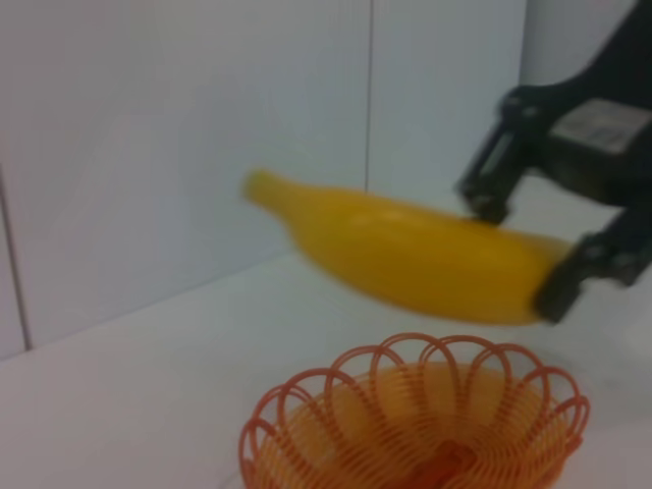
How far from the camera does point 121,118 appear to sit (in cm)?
43.7

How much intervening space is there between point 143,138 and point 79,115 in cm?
5.0

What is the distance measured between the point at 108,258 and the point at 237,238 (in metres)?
0.12

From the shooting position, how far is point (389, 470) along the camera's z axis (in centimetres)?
31.7

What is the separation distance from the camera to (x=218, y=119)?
499 millimetres

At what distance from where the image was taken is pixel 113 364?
1.404 feet

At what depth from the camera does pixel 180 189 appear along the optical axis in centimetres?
49.4

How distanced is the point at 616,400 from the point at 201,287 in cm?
33.3

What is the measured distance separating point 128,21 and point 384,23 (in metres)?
0.28

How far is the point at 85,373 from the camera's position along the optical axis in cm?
41.8

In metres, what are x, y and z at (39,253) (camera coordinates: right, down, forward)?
(-0.189, 0.004, 0.423)

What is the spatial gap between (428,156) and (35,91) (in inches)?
18.72

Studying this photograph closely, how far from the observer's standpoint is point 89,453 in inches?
13.42

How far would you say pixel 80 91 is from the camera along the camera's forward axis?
1.344 ft

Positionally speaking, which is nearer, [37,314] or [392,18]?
[37,314]

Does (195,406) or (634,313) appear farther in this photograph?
(634,313)

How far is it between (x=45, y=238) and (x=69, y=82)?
106mm

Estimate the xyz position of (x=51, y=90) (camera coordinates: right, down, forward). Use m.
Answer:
(-0.169, -0.100, 0.396)

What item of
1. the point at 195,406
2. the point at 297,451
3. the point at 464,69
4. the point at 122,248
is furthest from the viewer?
the point at 464,69

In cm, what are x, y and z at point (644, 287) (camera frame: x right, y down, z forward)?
(28.0, 3.5, 54.0)

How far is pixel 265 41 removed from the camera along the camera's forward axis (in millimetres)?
511

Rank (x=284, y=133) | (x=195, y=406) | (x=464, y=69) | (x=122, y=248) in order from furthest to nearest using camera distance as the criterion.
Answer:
(x=464, y=69), (x=284, y=133), (x=122, y=248), (x=195, y=406)

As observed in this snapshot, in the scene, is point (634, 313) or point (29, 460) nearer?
point (29, 460)
